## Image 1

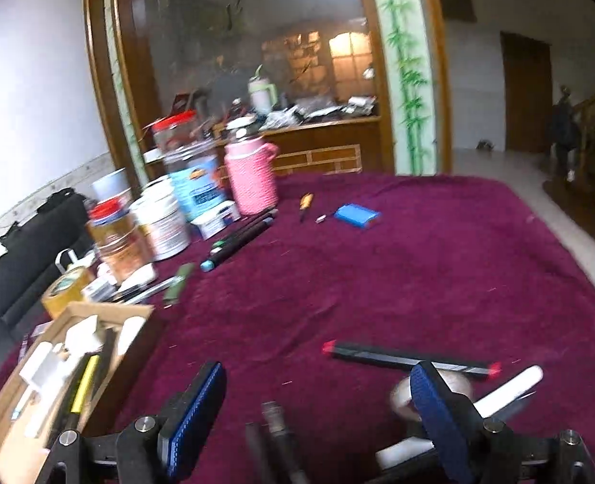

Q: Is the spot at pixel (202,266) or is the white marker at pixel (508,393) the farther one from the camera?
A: The spot at pixel (202,266)
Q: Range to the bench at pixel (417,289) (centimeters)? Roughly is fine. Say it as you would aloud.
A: Thirty centimetres
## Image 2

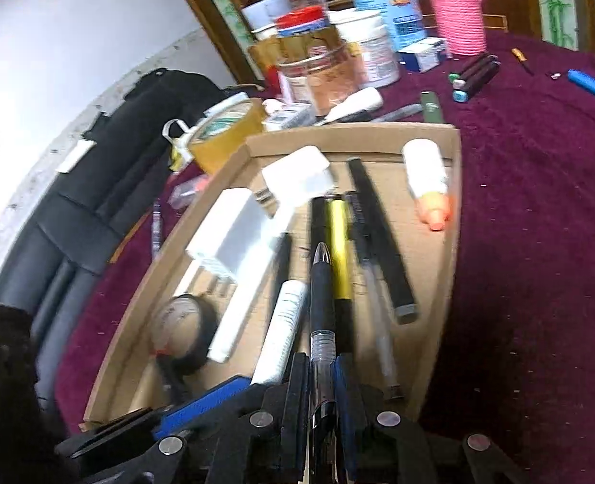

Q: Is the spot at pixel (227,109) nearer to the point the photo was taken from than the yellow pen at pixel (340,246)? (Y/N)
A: N
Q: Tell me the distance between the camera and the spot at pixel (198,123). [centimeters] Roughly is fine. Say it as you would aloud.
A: Ninety-seven centimetres
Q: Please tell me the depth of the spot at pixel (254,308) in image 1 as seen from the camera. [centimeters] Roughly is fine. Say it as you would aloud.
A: Thirty-two centimetres
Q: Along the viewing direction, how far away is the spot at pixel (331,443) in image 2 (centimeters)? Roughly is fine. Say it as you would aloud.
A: Nine centimetres
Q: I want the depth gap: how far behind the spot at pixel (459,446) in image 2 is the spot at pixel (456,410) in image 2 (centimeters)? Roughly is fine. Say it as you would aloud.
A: Five centimetres
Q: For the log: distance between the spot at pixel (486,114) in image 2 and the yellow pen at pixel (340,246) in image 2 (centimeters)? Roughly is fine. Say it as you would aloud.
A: Twenty-two centimetres
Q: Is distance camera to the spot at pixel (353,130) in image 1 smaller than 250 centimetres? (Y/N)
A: Y
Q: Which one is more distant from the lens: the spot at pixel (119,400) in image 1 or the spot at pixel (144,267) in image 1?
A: The spot at pixel (144,267) in image 1
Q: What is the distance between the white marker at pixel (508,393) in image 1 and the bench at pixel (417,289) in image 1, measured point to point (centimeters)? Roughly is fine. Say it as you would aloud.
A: Sixteen centimetres
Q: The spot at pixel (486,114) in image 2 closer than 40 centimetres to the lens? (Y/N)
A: Y
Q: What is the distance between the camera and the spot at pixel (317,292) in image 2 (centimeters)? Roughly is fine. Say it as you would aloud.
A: Fourteen centimetres
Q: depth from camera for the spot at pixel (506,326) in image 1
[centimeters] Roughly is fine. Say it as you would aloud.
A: Twenty-two centimetres
